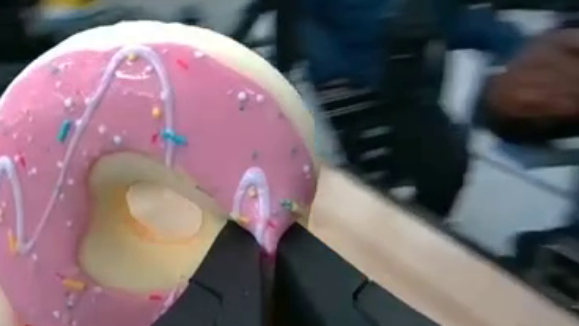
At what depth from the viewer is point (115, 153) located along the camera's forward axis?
97mm

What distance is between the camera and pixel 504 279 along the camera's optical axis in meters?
0.51

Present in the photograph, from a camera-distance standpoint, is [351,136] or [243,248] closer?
[243,248]

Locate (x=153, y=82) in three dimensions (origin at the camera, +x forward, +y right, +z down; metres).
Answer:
(0.095, -0.026, -0.015)

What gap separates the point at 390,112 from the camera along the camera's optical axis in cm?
88.3

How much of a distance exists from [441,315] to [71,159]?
42.2cm

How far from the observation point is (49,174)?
3.85 inches

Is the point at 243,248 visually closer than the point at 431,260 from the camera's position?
Yes

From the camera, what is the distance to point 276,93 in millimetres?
100

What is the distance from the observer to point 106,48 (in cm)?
9.6

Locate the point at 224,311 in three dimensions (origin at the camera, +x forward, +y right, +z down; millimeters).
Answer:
(66, -9, 19)

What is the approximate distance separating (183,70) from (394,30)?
820 millimetres

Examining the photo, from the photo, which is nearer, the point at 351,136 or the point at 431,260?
the point at 431,260

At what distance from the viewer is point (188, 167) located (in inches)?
3.78

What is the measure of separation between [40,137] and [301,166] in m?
0.05

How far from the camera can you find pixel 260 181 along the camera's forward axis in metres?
0.10

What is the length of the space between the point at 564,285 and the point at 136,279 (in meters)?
0.45

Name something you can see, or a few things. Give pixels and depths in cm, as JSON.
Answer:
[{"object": "doughnut", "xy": [143, 174], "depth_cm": 10.1}]
